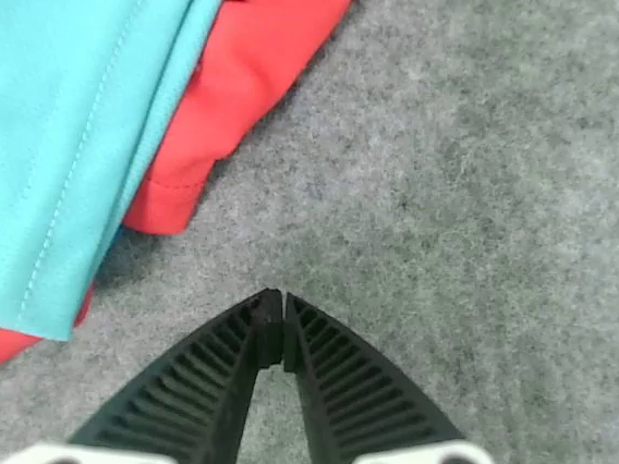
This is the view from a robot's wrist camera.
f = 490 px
How far apart, point to point, are the surface at 438,166 and the surface at 294,278? Tell me briefly.
They're about 0.052 meters apart.
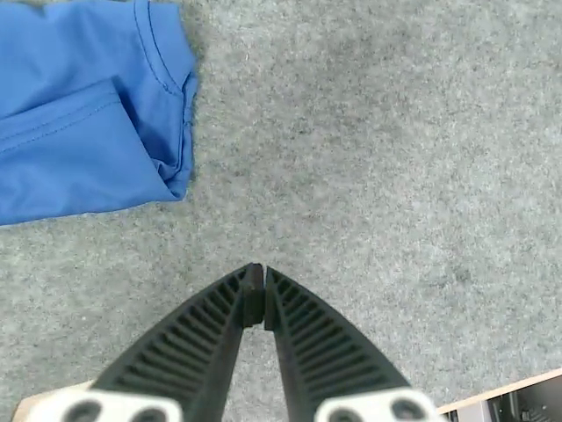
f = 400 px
How far apart, point to point, are the surface at 325,221 and the surface at 100,333? Tell me briefly.
They're about 0.173 meters apart.
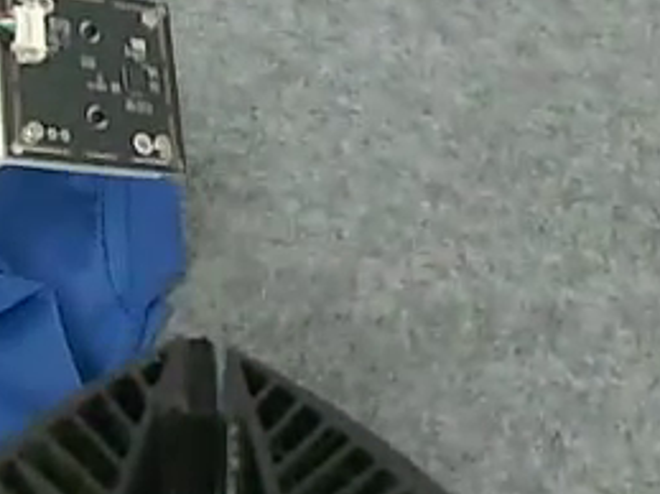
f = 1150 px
How far apart, point to point, are the surface at 319,332 and the surface at 536,113? Tell me briefly.
They're about 0.159 meters apart.
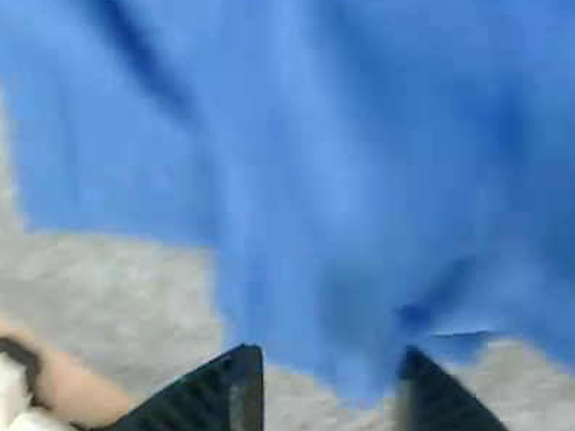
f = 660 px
How far apart, point to point, are the surface at 140,214 and the surface at 376,2? Tell me briefly.
They're about 0.089 meters apart.
